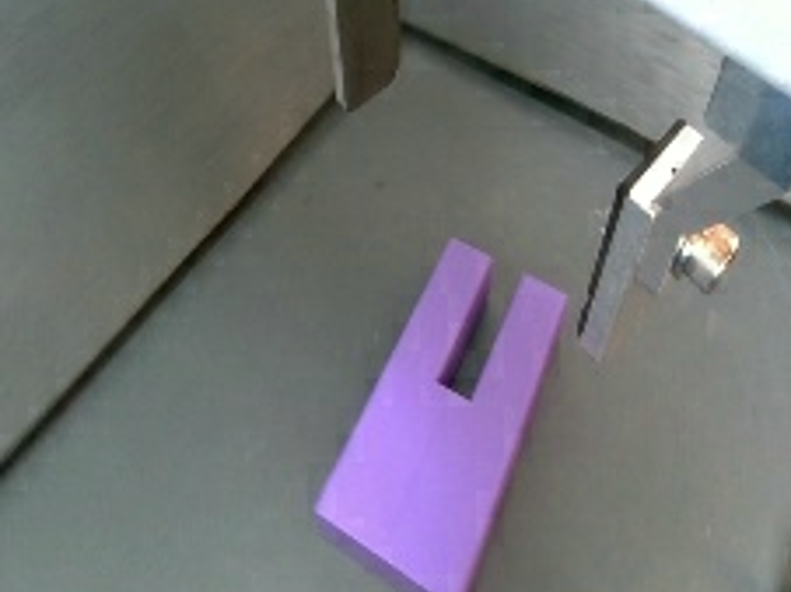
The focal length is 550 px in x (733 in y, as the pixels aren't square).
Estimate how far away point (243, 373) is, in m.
0.223
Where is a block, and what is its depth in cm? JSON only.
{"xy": [414, 492], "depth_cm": 17.9}
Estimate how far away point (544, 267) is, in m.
0.249
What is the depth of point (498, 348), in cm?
20.5
